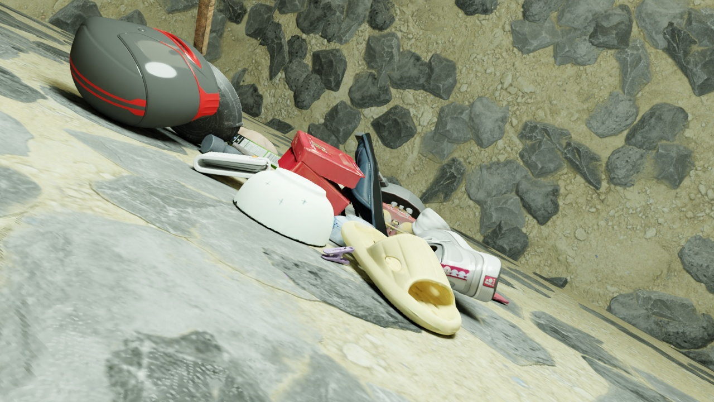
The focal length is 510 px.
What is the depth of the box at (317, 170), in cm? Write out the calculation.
Edges: (286, 150), (349, 203)
Actual size across the view ≈ 15.0 cm
Size in pixels = √((349 − 286)² + (203 − 150)²) = 82 px
Depth = focal length × actual size / size in pixels = 510 × 15.0 / 82 = 93.3 cm
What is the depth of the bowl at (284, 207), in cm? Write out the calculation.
Edges: (242, 185), (332, 230)
Actual size across the view ≈ 14.9 cm
Size in pixels = √((332 − 242)² + (230 − 185)²) = 101 px
Depth = focal length × actual size / size in pixels = 510 × 14.9 / 101 = 75.2 cm
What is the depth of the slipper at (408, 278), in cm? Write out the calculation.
Edges: (355, 221), (450, 335)
Actual size across the view ≈ 20.4 cm
Size in pixels = √((450 − 355)² + (335 − 221)²) = 148 px
Depth = focal length × actual size / size in pixels = 510 × 20.4 / 148 = 70.3 cm
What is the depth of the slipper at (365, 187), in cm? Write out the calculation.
Edges: (367, 132), (381, 232)
Actual size across the view ≈ 19.5 cm
Size in pixels = √((381 − 367)² + (232 − 132)²) = 101 px
Depth = focal length × actual size / size in pixels = 510 × 19.5 / 101 = 98.5 cm
